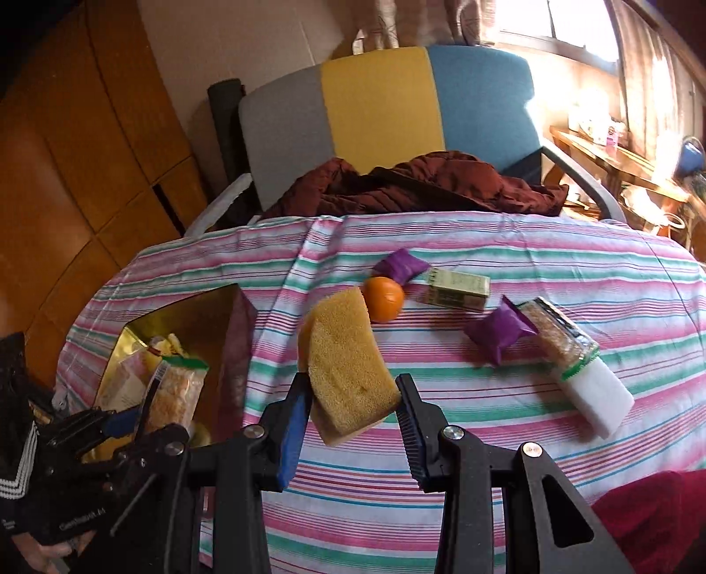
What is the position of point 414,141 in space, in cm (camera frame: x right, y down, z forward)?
(21.1, -56.3, 76.8)

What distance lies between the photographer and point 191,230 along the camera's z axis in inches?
28.66

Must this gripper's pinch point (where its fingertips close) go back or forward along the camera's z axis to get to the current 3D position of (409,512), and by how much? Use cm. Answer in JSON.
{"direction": "forward", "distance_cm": 3.9}

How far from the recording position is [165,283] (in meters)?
0.510

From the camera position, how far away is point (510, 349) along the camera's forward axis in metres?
0.246

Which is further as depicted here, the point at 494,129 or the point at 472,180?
the point at 494,129

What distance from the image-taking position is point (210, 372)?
1.018 feet

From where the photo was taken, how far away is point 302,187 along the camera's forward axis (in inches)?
23.32

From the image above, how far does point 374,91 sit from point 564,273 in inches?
32.00

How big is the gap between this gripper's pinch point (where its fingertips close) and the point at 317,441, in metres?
0.131

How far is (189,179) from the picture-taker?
1150 millimetres

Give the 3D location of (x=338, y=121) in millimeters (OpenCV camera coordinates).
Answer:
(-46, -651, 776)

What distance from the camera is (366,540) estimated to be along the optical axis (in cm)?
15.7

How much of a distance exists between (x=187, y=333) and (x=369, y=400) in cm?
37.5

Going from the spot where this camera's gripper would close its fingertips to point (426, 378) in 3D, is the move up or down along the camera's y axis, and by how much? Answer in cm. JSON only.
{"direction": "down", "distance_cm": 2.9}

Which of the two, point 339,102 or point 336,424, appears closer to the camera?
point 336,424

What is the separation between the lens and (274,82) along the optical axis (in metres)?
0.742

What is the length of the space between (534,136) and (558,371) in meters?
0.905

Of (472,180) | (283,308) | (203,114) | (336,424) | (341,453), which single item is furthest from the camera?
(203,114)

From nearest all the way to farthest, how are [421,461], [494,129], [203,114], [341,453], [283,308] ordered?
[421,461]
[341,453]
[283,308]
[494,129]
[203,114]

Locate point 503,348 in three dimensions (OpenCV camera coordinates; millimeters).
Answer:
(145, 37, 230)

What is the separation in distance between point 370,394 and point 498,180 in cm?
56.9

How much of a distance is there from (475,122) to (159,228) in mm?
1392

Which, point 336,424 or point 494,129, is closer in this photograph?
point 336,424

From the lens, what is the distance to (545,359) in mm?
227

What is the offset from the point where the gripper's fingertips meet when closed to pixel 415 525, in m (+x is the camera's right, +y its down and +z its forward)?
(0.049, 0.133, 0.030)

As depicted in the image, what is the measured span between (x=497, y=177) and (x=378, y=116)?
50.3 cm
